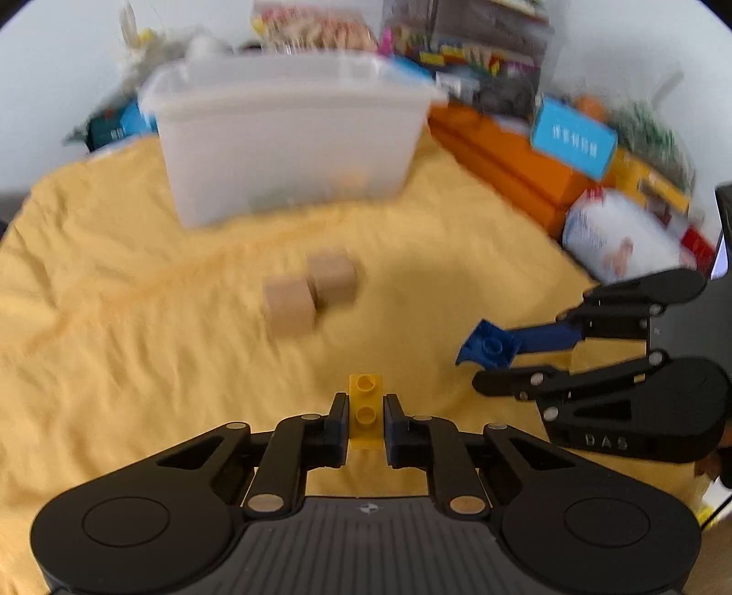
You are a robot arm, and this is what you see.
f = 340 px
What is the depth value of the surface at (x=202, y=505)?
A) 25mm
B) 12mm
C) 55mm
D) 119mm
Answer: C
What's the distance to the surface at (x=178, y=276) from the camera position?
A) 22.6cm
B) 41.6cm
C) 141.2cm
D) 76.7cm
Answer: A
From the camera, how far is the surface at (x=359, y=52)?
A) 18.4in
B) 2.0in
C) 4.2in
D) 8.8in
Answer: A
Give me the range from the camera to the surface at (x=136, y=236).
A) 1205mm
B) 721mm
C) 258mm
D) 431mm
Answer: C
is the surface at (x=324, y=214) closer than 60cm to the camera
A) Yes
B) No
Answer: A
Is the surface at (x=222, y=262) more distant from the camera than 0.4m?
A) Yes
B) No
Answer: B
